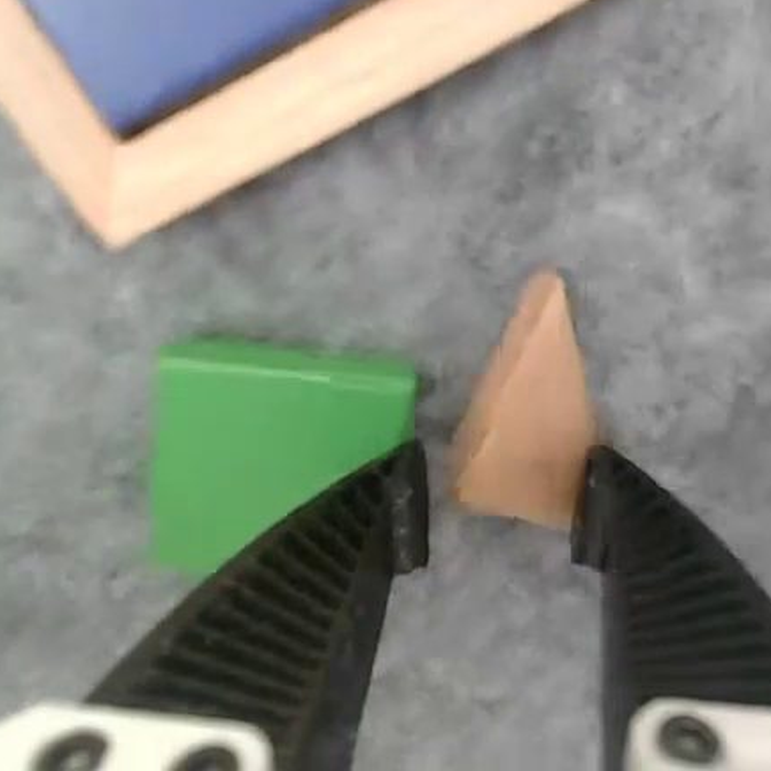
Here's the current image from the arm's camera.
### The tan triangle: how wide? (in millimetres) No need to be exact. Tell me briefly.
20 mm, roughly.

